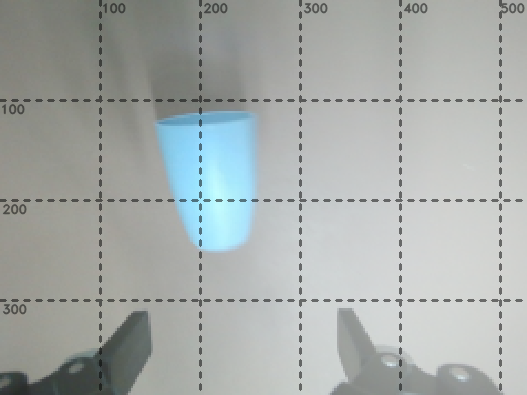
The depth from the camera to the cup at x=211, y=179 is 219 millimeters.
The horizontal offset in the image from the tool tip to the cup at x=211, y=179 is 26 millimeters left.
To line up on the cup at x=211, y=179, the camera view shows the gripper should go up.
